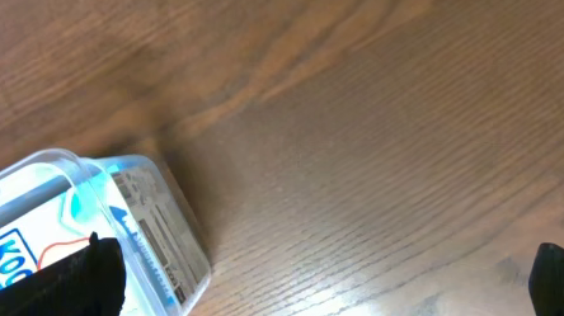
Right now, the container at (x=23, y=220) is 10.9 inches from the gripper tips.
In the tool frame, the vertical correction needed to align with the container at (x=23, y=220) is 4.1 inches down.
